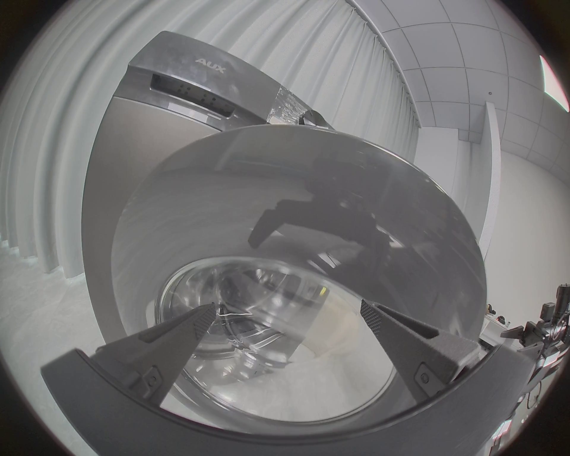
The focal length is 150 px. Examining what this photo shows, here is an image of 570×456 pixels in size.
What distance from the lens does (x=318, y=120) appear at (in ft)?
0.782

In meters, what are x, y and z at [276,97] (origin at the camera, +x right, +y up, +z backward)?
(-0.011, 0.202, -0.196)

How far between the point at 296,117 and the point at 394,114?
1921 millimetres

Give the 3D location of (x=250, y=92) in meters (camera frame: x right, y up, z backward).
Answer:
(-0.047, 0.191, -0.172)

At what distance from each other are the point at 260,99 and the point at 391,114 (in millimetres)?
1884

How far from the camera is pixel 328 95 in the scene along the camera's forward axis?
795mm

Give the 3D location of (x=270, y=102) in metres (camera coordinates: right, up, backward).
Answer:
(-0.020, 0.188, -0.192)

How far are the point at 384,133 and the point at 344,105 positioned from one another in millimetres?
657

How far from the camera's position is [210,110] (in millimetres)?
159

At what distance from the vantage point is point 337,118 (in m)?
0.891

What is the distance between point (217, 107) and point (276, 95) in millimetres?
96

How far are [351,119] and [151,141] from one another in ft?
4.203

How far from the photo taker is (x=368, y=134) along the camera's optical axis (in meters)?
1.105

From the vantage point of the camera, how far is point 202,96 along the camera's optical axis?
147 mm

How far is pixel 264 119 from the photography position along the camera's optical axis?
0.192m

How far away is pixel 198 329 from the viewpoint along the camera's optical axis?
0.073 m

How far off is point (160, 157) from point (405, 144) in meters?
2.399

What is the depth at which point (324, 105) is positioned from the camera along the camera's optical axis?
31.73 inches
